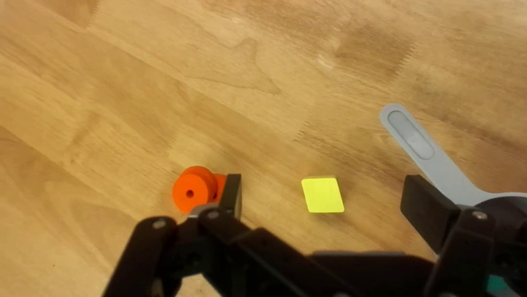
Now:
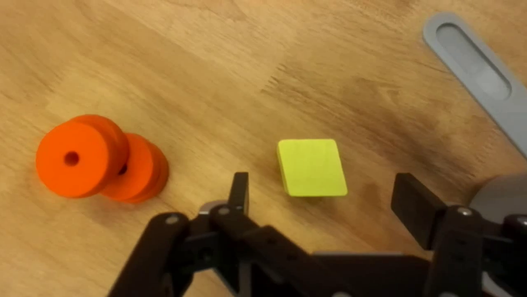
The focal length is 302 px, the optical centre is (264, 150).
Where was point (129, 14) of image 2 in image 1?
[209, 95]
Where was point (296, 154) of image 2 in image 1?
[312, 187]
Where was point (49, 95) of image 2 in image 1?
[169, 149]
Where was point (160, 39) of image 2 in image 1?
[229, 110]
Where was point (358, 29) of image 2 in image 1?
[358, 93]
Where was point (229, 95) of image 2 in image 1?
[273, 144]
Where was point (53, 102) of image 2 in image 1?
[171, 153]
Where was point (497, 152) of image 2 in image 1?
hidden
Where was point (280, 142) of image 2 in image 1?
[302, 180]
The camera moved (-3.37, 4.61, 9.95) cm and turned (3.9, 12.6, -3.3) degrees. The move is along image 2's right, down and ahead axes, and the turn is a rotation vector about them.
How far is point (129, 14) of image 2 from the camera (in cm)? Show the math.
Match in image 1: (209, 95)
Lens distortion: small
Corrected for the turn = (209, 95) rotated by (-3.9, -12.6, 3.3) degrees = (140, 108)
Disparity in y = 108 - 14 = 94 px
Pixels from centre = 108 - 150 = -42 px
Depth = (focal length × move down - pixels from centre × move ahead) / disparity = (302 × 4.61 - (-42) × 9.95) / 94 = (1392.22 - (-417.9)) / 94 = 1810.12 / 94 = 19.3 cm
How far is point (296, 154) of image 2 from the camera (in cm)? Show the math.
Match in image 1: (312, 187)
Lens distortion: small
Corrected for the turn = (312, 187) rotated by (-3.9, -12.6, 3.3) degrees = (243, 208)
Disparity in y = 208 - 154 = 54 px
Pixels from centre = 208 - 150 = 58 px
Depth = (focal length × move down - pixels from centre × move ahead) / disparity = (302 × 4.61 - 58 × 9.95) / 54 = (1392.22 - 577.1) / 54 = 815.12 / 54 = 15.1 cm
